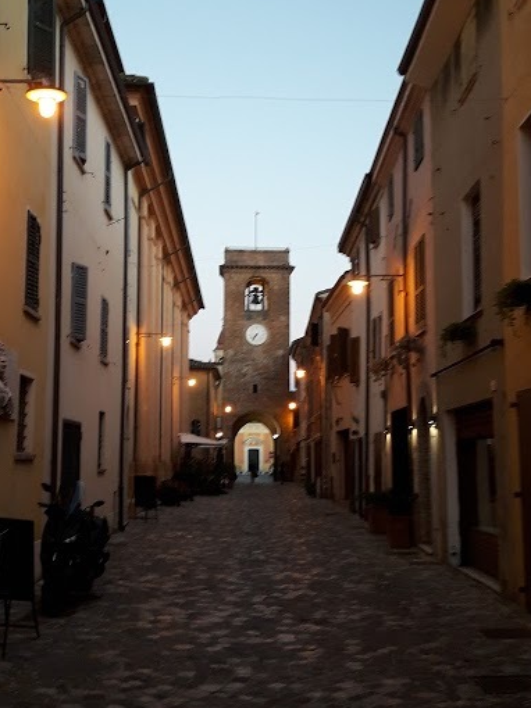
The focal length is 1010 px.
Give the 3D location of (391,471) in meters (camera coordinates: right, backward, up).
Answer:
(2.57, -20.87, -2.40)

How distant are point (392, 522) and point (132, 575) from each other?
17.5ft

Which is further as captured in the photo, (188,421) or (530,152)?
(188,421)

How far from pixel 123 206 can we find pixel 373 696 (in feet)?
53.7

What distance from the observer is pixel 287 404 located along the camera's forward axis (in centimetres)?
6183

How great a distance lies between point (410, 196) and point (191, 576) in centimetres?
825

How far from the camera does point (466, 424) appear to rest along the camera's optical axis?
14.0 metres

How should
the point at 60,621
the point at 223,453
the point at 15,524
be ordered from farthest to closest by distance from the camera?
1. the point at 223,453
2. the point at 60,621
3. the point at 15,524

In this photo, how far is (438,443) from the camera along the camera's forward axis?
15.3 m

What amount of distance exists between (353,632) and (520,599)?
7.12 ft

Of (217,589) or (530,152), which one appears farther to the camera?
(217,589)

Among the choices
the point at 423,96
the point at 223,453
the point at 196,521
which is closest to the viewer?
the point at 423,96

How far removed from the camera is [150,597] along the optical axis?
39.0 ft

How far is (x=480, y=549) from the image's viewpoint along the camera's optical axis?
13497mm

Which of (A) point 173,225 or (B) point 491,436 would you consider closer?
(B) point 491,436

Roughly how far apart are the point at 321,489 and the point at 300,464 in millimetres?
18230

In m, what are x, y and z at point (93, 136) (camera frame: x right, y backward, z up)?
(-3.08, -17.99, 3.90)

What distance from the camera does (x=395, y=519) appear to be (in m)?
17.4

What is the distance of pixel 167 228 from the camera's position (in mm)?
32426

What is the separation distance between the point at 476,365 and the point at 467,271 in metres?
1.50

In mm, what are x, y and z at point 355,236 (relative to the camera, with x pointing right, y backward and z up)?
(2520, -28440, 3306)

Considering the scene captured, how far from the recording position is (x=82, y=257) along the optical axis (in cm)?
1689

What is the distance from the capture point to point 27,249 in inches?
500
